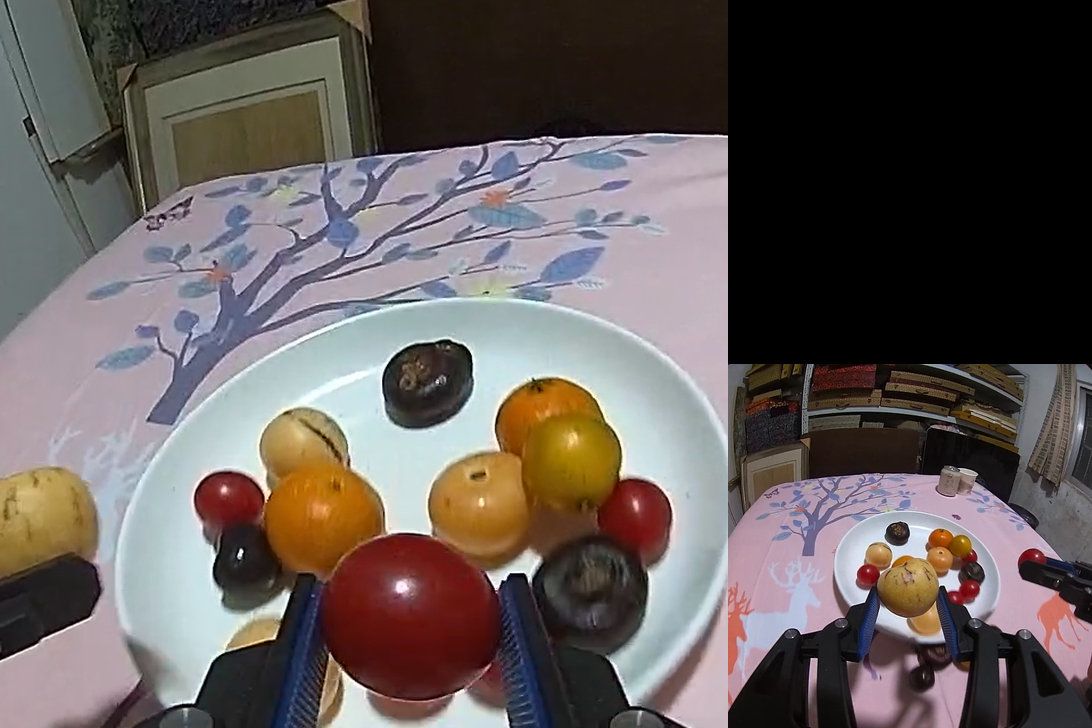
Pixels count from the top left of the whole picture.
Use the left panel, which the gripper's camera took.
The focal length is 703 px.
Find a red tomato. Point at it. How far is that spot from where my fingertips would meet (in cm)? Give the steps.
Where the fingertips would meet: at (420, 612), depth ~ 12.9 cm
Red tomato: at (411, 613), depth ~ 10.7 cm
Ahead = object depth - fingertip depth = 10.7 - 12.9 = -2.2 cm
Right of the fingertips ~ -0.2 cm
Down from the fingertips ~ -0.6 cm
Total distance = sqrt(ahead**2 + right**2 + down**2) = sqrt((-2.2)**2 + (-0.2)**2 + (-0.6)**2) = 2.3 cm
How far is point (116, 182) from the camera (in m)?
1.580
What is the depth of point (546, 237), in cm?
48.2
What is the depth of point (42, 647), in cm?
29.0
